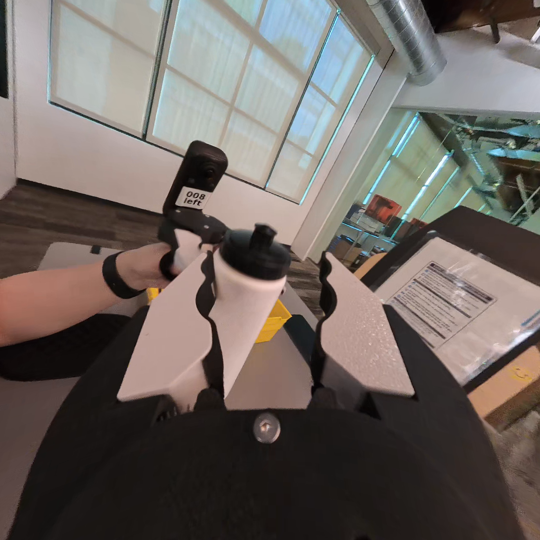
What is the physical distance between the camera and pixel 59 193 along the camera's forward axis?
88.25 inches

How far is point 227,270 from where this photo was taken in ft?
0.61

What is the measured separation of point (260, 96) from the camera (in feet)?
8.56

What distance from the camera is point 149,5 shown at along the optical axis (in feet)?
6.21

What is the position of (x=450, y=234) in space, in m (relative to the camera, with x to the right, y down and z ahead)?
(0.404, -0.080, 0.508)

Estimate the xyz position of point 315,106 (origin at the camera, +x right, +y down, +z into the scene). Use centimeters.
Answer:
(59.7, -213.4, 296.2)

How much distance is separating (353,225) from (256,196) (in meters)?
1.79

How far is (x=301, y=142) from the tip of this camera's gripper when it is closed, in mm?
3490

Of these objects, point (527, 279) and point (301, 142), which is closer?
point (527, 279)

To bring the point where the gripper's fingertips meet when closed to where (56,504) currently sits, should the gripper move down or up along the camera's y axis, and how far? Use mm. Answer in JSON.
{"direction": "down", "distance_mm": 58}

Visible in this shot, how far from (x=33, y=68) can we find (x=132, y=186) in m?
1.02

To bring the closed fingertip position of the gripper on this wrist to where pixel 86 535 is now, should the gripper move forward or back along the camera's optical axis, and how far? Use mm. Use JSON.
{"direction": "back", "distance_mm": 116}

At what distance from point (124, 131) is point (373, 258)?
8.988 feet

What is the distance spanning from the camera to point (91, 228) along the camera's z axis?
6.476 feet

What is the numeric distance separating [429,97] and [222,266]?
369.6cm

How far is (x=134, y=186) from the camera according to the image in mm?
2485

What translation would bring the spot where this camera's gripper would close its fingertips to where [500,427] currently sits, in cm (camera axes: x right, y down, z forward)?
(197.9, 136.2, 178.8)

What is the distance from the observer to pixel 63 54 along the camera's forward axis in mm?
1829

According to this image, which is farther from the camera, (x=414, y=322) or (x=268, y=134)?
(x=268, y=134)

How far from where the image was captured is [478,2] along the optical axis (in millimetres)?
2362

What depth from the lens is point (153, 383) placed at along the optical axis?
0.207 feet

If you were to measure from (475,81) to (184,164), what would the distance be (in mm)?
3501

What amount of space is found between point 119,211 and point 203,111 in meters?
1.41

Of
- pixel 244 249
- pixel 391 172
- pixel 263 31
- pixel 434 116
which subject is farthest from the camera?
pixel 391 172

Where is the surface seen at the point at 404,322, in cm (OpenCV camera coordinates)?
(4.9, 1.9, 8.2)

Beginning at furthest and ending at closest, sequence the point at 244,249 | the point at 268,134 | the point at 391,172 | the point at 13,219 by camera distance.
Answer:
the point at 391,172 > the point at 268,134 > the point at 13,219 > the point at 244,249
